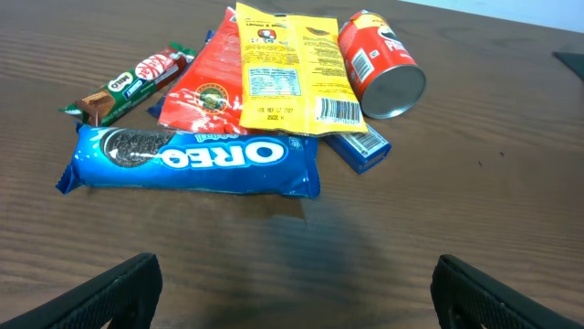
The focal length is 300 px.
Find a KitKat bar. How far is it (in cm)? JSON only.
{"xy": [116, 97], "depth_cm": 26.2}
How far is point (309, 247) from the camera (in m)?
0.225
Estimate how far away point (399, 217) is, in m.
0.253
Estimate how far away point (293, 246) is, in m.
0.224
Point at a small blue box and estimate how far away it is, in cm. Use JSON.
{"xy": [361, 149], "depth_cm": 26.3}
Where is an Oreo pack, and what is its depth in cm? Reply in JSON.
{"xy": [124, 158], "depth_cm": 20.1}
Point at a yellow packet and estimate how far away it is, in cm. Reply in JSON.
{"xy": [301, 101], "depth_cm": 24.3}
